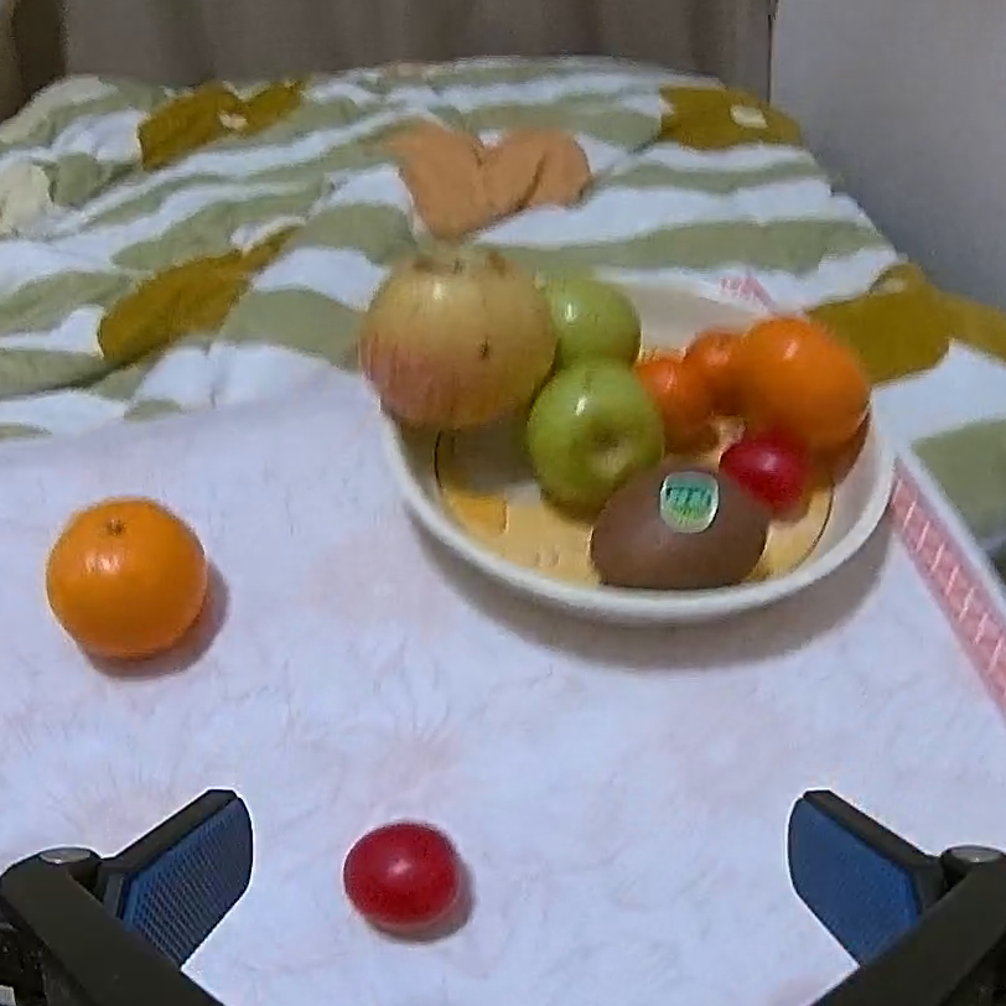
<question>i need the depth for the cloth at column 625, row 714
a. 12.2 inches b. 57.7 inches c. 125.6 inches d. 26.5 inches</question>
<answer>a. 12.2 inches</answer>
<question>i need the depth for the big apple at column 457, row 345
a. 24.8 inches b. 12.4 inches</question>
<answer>b. 12.4 inches</answer>
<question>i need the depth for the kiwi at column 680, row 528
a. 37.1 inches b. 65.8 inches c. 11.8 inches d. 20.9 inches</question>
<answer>c. 11.8 inches</answer>
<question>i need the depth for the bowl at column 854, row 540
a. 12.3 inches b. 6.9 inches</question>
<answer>a. 12.3 inches</answer>
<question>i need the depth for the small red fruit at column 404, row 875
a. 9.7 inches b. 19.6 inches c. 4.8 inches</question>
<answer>a. 9.7 inches</answer>
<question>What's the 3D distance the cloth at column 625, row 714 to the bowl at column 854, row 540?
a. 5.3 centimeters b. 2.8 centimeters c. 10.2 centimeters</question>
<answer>c. 10.2 centimeters</answer>
